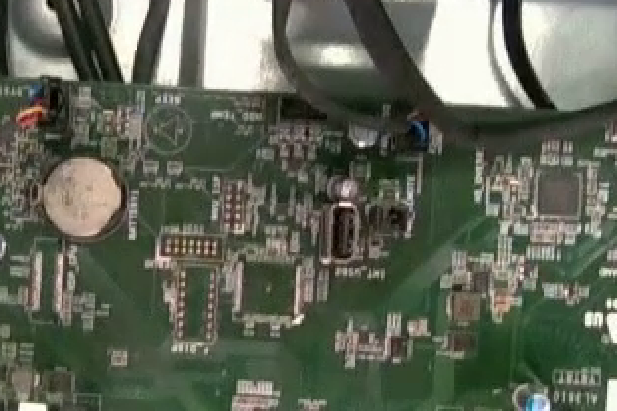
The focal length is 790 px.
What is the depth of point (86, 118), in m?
0.205
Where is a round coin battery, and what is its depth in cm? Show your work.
Position in the image: (78, 195)
Edge pixels: (52, 166), (113, 228)
Size in pixels = √((113 - 52)² + (228 - 166)²) = 87 px
True size ≈ 2.2 cm
Distance = focal length · true size / size in pixels = 790 · 2.2 / 87 = 20.0 cm
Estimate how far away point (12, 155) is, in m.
0.205
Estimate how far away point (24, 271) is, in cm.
20.4
